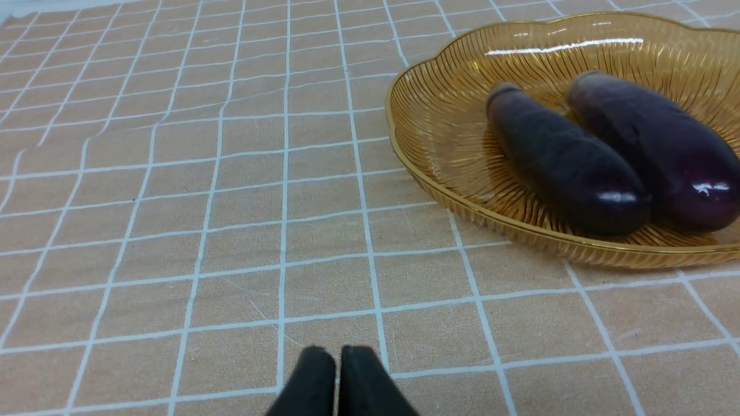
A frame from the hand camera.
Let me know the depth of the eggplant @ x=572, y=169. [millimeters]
291 millimeters.
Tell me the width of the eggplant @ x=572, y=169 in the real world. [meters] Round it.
0.04 meters.
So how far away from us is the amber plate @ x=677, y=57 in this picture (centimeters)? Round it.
38 centimeters.
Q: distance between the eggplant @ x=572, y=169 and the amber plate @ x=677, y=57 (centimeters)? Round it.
16 centimeters.
